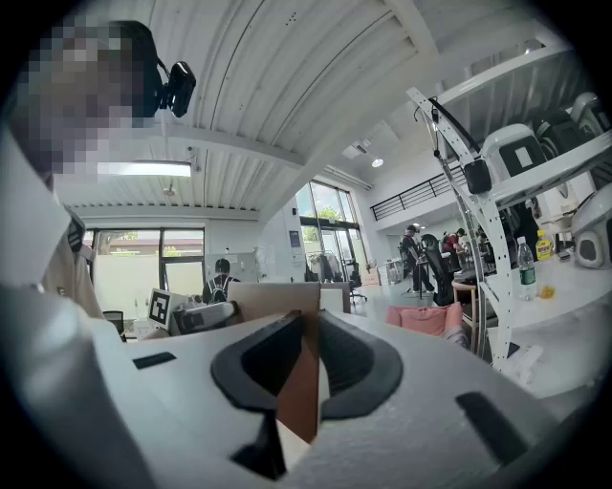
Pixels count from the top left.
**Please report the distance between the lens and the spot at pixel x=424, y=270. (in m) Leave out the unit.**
2.6

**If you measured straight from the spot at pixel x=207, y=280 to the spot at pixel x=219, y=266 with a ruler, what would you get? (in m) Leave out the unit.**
0.6

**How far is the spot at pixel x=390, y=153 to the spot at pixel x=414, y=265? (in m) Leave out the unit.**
5.8

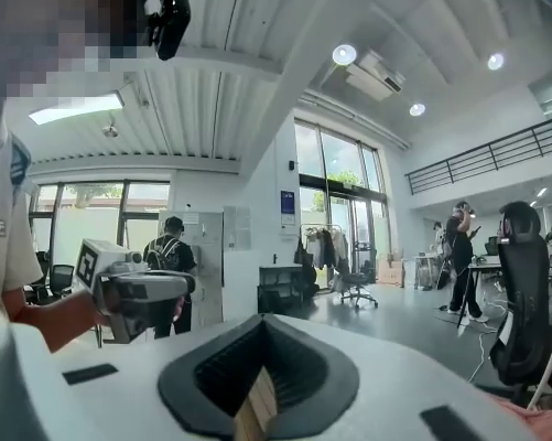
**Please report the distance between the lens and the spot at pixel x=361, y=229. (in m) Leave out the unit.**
4.3

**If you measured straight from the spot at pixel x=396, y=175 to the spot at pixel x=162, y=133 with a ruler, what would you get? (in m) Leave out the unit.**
6.4

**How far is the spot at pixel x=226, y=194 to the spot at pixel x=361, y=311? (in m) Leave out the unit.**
3.0

